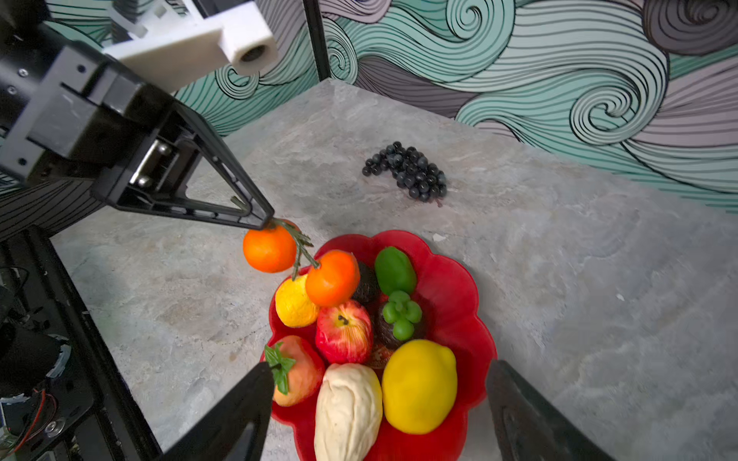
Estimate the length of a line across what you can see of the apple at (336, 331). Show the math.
Actual size ≈ 5.9 cm
Opposite edges: (316, 332), (372, 331)
Size in pixels = √((372 - 316)² + (332 - 331)²) = 56 px
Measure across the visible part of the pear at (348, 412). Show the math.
Actual size ≈ 5.9 cm
Opposite edges: (316, 411), (382, 415)
Size in pixels = √((382 - 316)² + (415 - 411)²) = 66 px
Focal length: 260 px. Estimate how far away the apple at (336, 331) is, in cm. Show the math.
Depth = focal length · actual size / size in pixels = 260 · 5.9 / 56 = 27.4 cm
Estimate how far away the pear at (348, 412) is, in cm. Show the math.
Depth = focal length · actual size / size in pixels = 260 · 5.9 / 66 = 23.2 cm
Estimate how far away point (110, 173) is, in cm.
14.1
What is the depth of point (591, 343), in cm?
31.2
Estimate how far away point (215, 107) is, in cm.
63.2
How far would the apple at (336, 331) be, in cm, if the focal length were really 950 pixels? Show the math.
Depth = focal length · actual size / size in pixels = 950 · 5.9 / 56 = 100.1 cm
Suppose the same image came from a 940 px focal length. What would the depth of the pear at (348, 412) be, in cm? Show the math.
Depth = focal length · actual size / size in pixels = 940 · 5.9 / 66 = 84.0 cm
